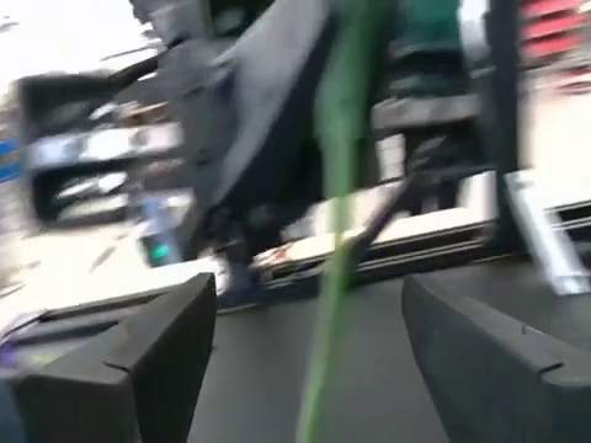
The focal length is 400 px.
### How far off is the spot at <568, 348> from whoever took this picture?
2.7 in

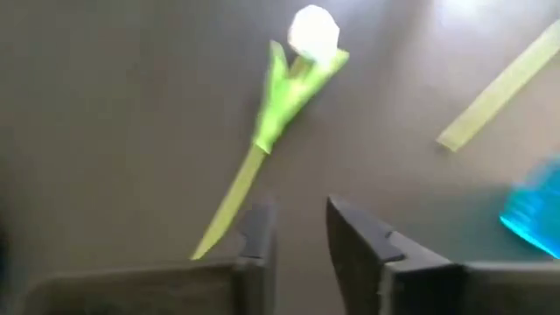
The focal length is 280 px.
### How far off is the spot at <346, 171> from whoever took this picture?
8.8 in

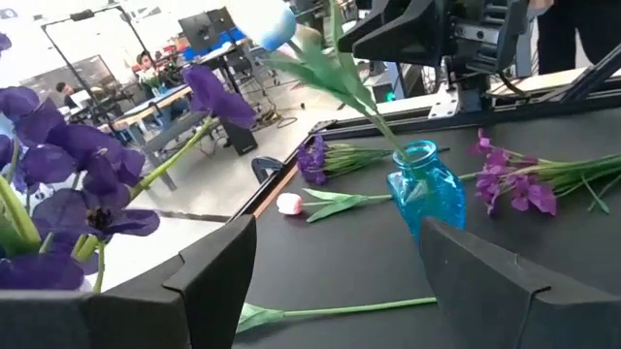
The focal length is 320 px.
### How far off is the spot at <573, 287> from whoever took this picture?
2.4 in

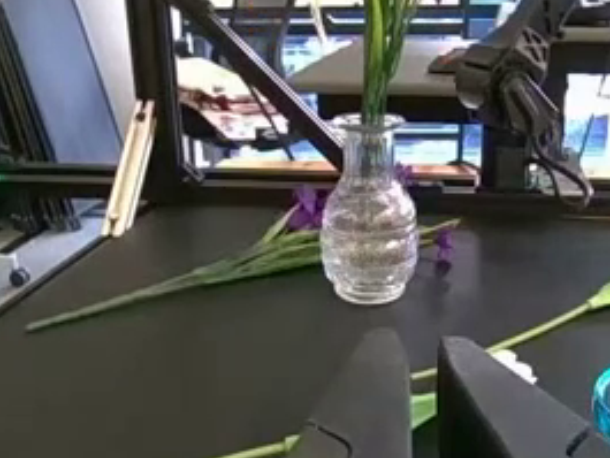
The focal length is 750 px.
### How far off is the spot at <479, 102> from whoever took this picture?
27.8 in

